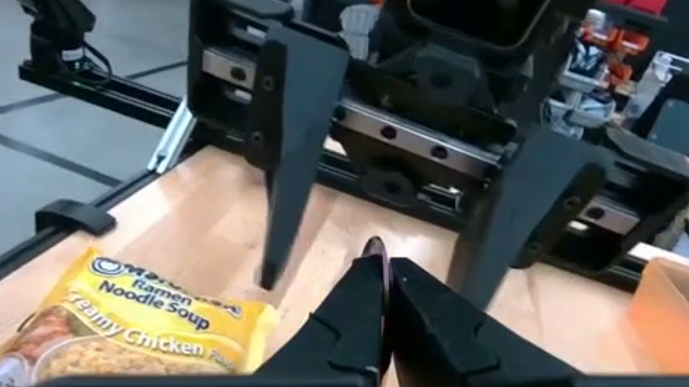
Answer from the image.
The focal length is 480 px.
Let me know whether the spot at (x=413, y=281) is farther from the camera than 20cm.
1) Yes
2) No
2) No
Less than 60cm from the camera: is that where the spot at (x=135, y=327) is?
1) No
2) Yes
2) Yes
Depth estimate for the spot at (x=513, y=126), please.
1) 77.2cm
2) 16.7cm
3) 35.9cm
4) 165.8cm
2) 16.7cm
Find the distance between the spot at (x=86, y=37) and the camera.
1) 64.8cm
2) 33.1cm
1) 64.8cm
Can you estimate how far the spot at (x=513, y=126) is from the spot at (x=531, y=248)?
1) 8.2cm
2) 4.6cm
2) 4.6cm
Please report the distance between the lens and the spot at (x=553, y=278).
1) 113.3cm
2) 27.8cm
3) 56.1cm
3) 56.1cm
